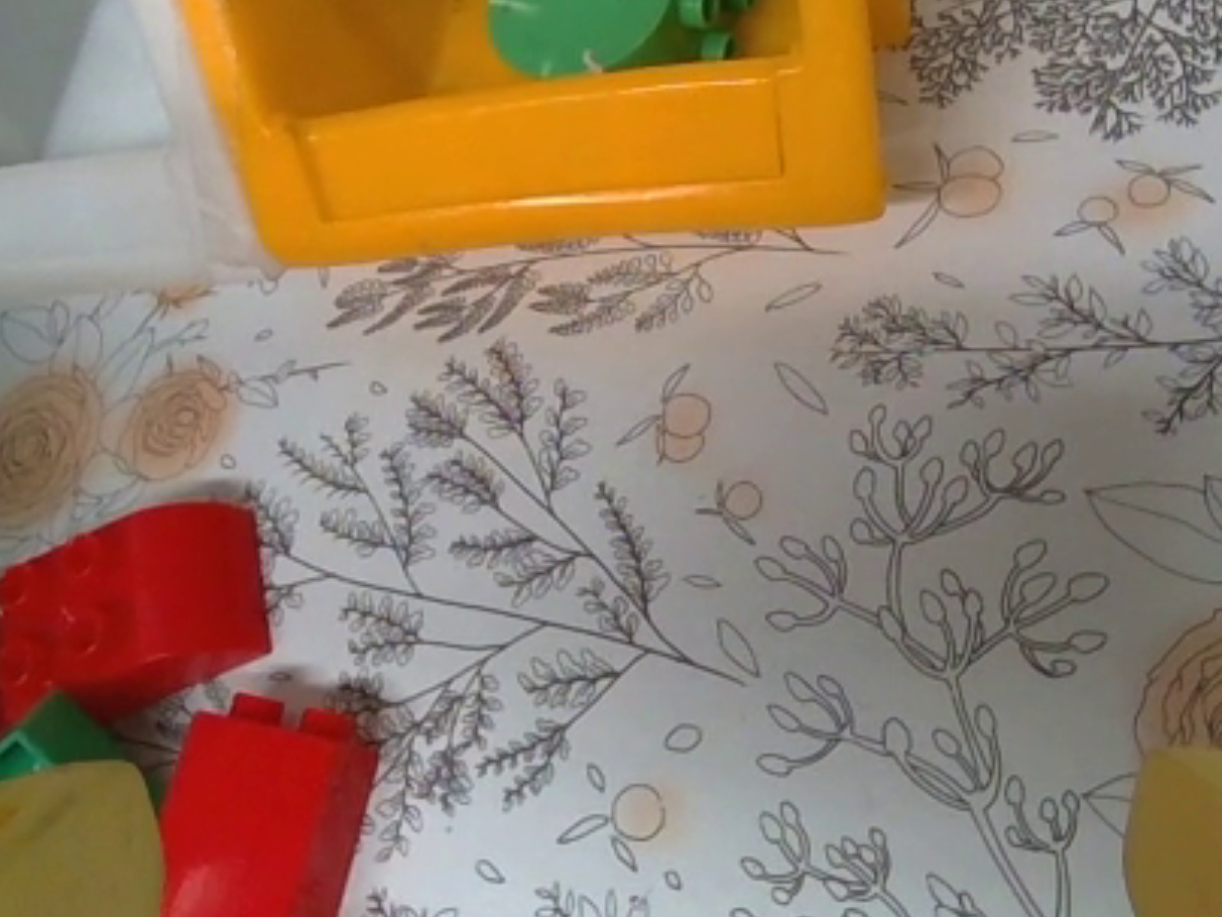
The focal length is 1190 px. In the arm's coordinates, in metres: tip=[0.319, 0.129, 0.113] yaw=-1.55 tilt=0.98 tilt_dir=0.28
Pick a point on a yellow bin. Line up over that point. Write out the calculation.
Yellow bin: pixel (530, 152)
Spot straight below the gripper: (879, 892)
Gap right in the picture ≈ -0.039 m
Gap up in the picture ≈ 0.117 m
Picture right, in the arm's axes = (cos(yaw), sin(yaw)) = (cos(-1.55), sin(-1.55)) = (0.021, -1.000)
Picture up, in the arm's axes = (-sin(yaw), cos(yaw)) = (1.000, 0.021)
Move = gap right * picture right + gap up * picture up = -0.039 * (0.021, -1.000) + 0.117 * (1.000, 0.021) = (0.116, 0.041) m
Target = tip + move = (0.319, 0.129) + (0.116, 0.041) = (0.435, 0.170) m
Distance to move = sqrt(0.116^2 + 0.041^2) = 0.123 m
Lined up before moving (within 0.02 m)? 0.123 >= 0.02, so no
